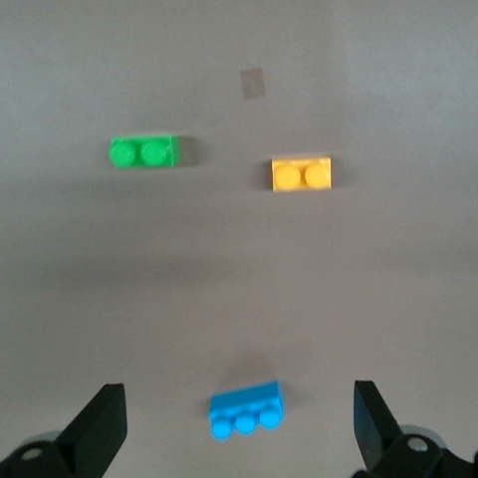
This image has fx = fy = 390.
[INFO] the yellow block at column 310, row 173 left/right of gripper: Right
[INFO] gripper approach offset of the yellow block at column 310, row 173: 25.1cm
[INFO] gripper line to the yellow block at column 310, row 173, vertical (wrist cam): 11.3cm up
